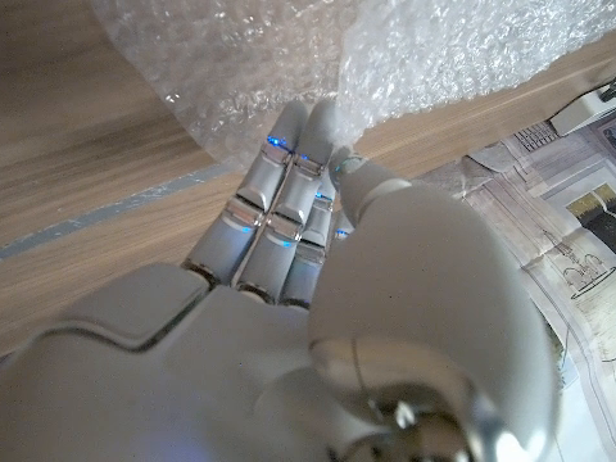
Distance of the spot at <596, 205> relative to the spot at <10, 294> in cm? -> about 87.5 centimeters
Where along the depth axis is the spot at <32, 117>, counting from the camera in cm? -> about 13.6 centimeters
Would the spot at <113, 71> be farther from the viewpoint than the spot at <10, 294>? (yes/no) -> no
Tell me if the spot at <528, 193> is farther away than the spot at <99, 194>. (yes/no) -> yes
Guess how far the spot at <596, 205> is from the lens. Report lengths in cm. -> about 54.2 centimeters
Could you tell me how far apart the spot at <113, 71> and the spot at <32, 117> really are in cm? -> about 4.3 centimeters
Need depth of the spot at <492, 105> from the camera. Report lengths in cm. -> about 40.2 centimeters
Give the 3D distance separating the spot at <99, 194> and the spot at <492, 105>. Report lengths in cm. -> about 47.0 centimeters
